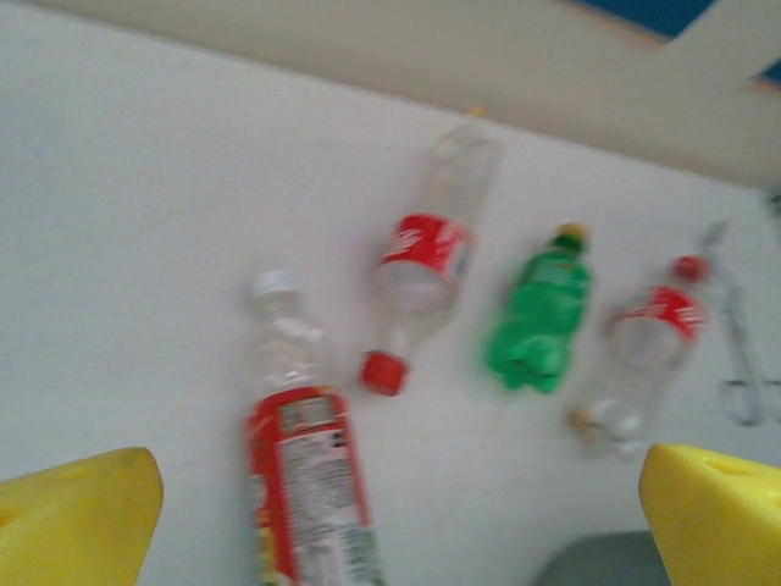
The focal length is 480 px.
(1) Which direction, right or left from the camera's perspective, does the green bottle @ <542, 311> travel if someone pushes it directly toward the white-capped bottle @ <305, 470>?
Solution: left
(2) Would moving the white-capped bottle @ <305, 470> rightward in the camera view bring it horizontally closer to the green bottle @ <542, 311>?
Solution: yes
